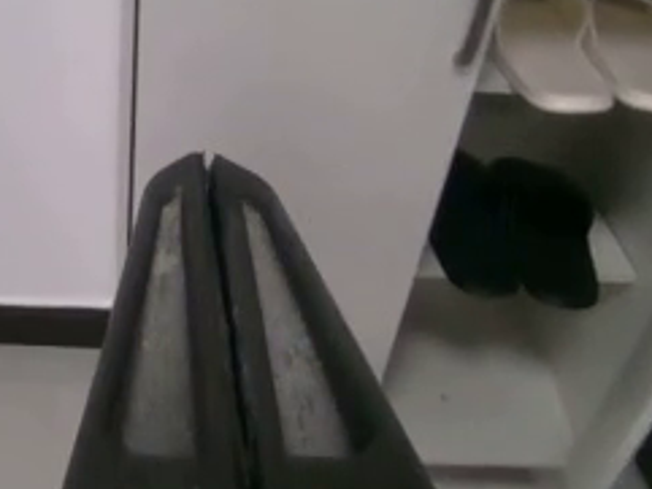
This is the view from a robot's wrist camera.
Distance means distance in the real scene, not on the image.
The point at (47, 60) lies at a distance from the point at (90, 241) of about 23.3cm.
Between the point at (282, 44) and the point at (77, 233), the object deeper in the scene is the point at (77, 233).
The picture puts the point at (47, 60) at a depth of 79.4cm.
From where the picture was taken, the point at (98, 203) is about 90.4cm away.
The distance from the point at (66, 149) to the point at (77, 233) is 11.5cm.
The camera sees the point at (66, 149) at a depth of 86.4cm.
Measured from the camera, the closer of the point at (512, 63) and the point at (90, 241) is the point at (512, 63).
